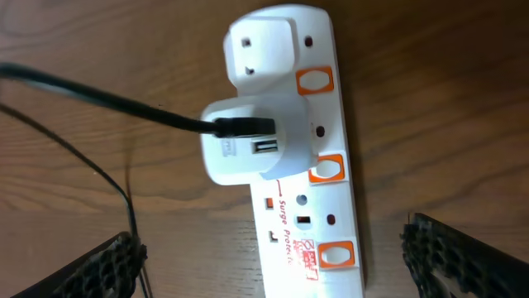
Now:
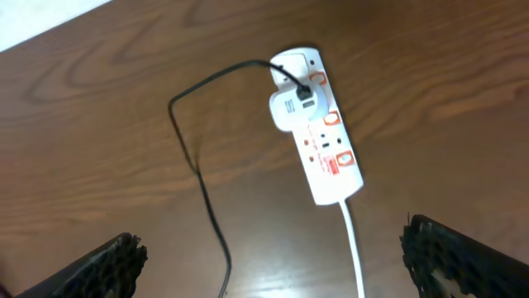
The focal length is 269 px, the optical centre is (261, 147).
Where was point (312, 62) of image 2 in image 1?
[308, 41]
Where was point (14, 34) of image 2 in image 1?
out of view
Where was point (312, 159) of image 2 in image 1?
[273, 237]
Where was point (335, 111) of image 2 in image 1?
[338, 155]
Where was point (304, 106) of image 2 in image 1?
[257, 148]
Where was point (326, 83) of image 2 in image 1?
[331, 90]
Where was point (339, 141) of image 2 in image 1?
[331, 219]
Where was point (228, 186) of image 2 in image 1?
[161, 222]
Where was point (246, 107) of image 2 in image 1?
[196, 105]
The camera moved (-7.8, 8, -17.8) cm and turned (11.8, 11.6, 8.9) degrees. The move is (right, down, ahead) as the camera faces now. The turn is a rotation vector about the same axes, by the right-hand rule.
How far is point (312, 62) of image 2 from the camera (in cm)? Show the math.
Same point in image 1: (308, 41)
Lens distortion: small
Corrected for the turn = (308, 41) rotated by (-11.8, -11.6, -8.9) degrees = (240, 100)
Shift in x = 240 - 312 = -72 px
Pixels from centre = 240 - 261 = -21 px
Depth = (focal length * move right - pixels from centre * move ahead) / shift = (269 * (-7.8) - (-21) * (-17.8)) / (-72) = (-2098.2 - 373.8) / (-72) = -2472 / (-72) = 34.3 cm
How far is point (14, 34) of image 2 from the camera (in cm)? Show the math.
Same point in image 1: out of view, so can't triangulate
Depth ~ 46.8 cm
